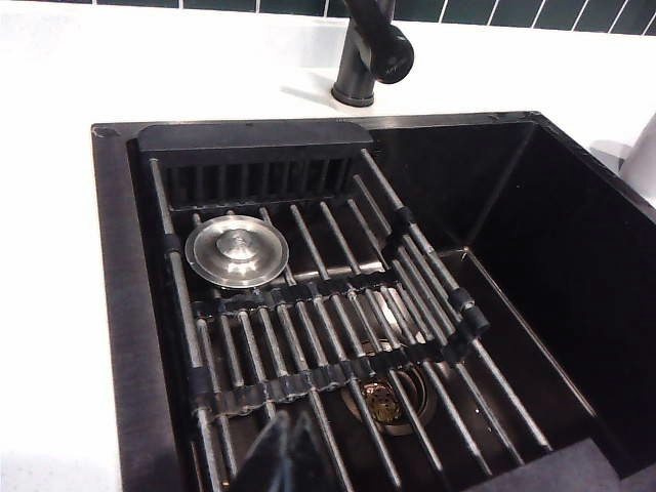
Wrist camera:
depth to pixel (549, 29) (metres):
0.653
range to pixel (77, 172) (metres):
0.346
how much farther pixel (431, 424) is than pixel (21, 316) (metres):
0.231
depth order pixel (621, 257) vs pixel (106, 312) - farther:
pixel (621, 257)
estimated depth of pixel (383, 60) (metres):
0.418
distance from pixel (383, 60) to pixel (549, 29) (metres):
0.374
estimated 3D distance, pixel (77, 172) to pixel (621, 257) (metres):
0.504
